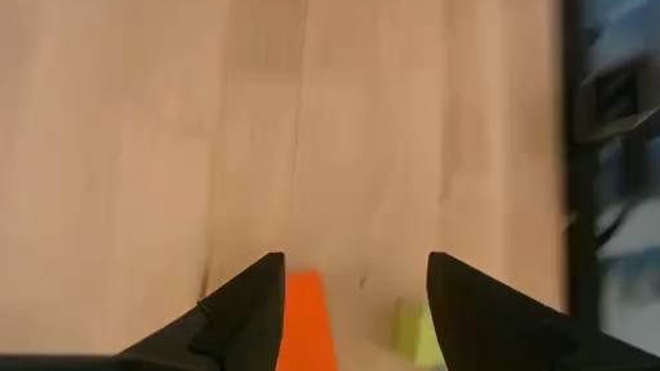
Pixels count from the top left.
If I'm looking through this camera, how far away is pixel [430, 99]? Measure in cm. 29.5
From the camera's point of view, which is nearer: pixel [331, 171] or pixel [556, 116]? pixel [331, 171]
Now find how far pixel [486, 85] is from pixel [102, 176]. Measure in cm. 26.2
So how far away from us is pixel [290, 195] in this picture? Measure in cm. 25.0
